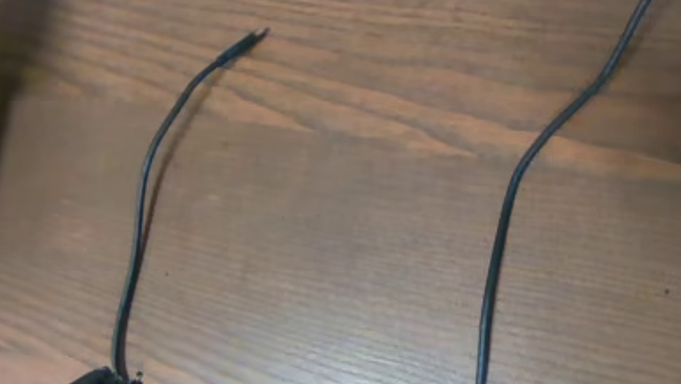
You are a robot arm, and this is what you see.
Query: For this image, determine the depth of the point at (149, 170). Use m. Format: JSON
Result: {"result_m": 0.396}
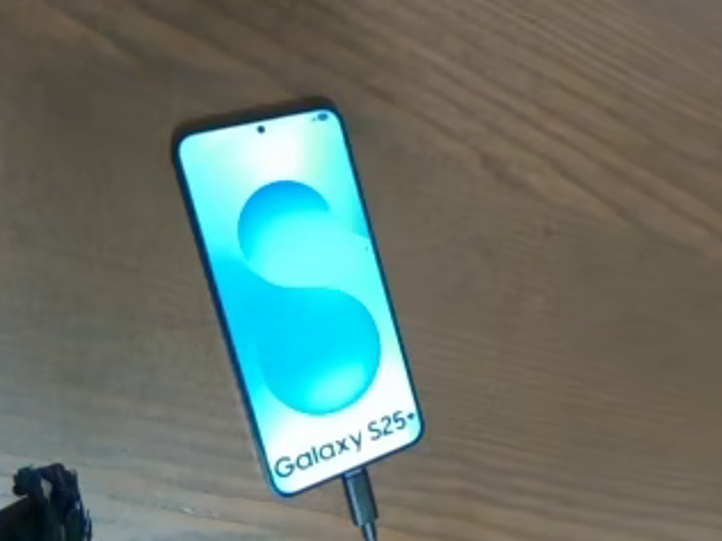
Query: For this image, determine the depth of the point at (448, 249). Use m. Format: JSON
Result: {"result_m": 0.358}
